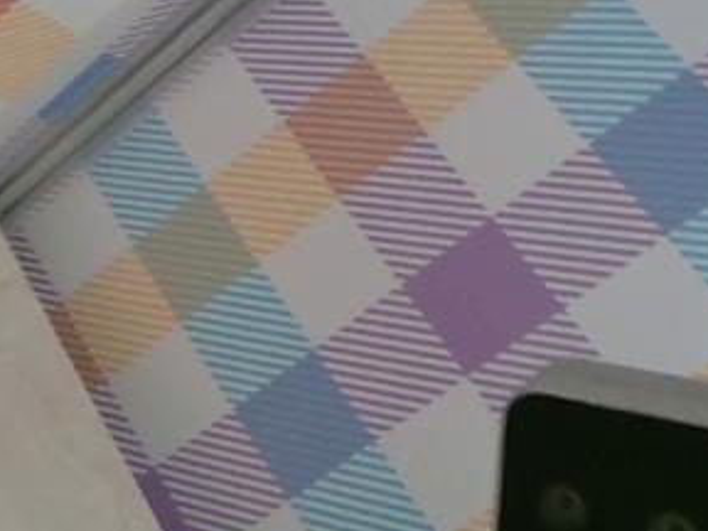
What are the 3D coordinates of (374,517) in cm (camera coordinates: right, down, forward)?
(1.4, 19.4, 76.2)

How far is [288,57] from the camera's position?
83.1 centimetres

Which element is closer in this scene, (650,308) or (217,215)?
(650,308)

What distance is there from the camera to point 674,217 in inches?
28.57

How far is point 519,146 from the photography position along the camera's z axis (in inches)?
30.12

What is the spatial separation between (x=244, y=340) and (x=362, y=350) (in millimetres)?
103

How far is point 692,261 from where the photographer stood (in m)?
0.719

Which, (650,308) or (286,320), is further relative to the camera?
(286,320)

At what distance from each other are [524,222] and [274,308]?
0.699 feet

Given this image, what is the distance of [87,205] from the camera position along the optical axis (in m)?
0.872

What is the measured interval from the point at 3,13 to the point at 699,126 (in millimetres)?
519

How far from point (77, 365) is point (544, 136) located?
1.465 ft

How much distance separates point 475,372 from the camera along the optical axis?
75.4 centimetres

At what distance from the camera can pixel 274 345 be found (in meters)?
0.804

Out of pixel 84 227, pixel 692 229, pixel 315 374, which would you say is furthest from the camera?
pixel 84 227

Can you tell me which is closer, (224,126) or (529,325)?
(529,325)

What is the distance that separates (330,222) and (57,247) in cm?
26.6

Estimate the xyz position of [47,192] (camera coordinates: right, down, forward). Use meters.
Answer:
(-0.287, -0.068, 0.877)

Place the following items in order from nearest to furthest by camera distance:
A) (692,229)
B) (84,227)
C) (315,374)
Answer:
(692,229) → (315,374) → (84,227)

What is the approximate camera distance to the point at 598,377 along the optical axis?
7.03 inches

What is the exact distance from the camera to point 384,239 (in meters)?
0.788

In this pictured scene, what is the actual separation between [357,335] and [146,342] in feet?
0.631

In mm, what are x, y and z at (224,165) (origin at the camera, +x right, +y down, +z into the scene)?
(-113, -87, 837)
